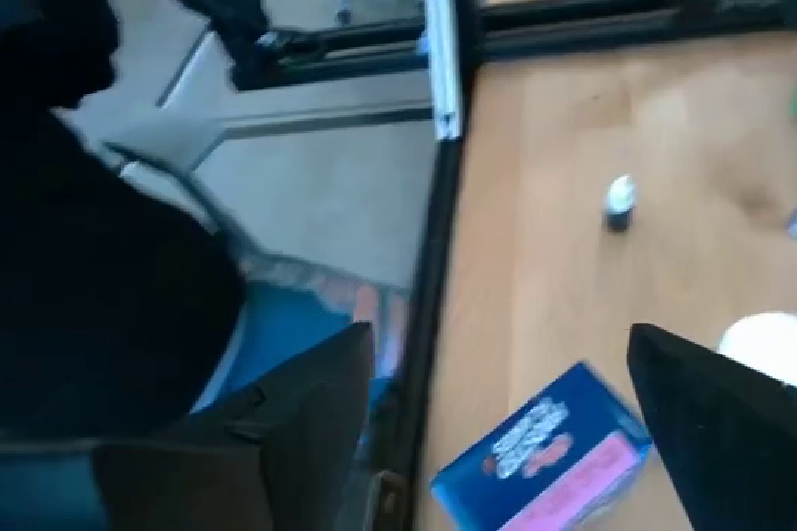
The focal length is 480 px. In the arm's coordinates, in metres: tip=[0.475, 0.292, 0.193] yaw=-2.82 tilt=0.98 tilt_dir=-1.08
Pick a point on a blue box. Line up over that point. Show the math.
Blue box: pixel (545, 457)
Spot straight below the gripper: (542, 431)
Error right in the picture ~ 0.000 m
Error up in the picture ~ -0.009 m
Picture right, in the arm's axes = (cos(yaw), sin(yaw)) = (cos(-2.82), sin(-2.82)) = (-0.949, -0.316)
Picture up, in the arm's axes = (-sin(yaw), cos(yaw)) = (0.316, -0.949)
Move = error right * picture right + error up * picture up = 0.000 * (-0.949, -0.316) + (-0.009) * (0.316, -0.949) = (-0.003, 0.009) m
New position = tip + move = (0.475, 0.292) + (-0.003, 0.009) = (0.472, 0.301) m
Length of the move = sqrt((-0.003)**2 + 0.009**2) = 0.009 m
Lined up already (within 0.02 m)? 0.009 < 0.02, so yes
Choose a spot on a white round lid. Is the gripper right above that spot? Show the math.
White round lid: pixel (790, 354)
Spot straight below the gripper: (542, 431)
Error right in the picture ~ 0.096 m
Error up in the picture ~ 0.028 m
Picture right, in the arm's axes = (cos(yaw), sin(yaw)) = (cos(-2.82), sin(-2.82)) = (-0.949, -0.316)
Picture up, in the arm's axes = (-sin(yaw), cos(yaw)) = (0.316, -0.949)
Move = error right * picture right + error up * picture up = 0.096 * (-0.949, -0.316) + 0.028 * (0.316, -0.949) = (-0.082, -0.057) m
New position = tip + move = (0.475, 0.292) + (-0.082, -0.057) = (0.393, 0.235) m
Length of the move = sqrt((-0.082)**2 + (-0.057)**2) = 0.100 m
Lined up (within 0.02 m)? 0.100 >= 0.02, so no
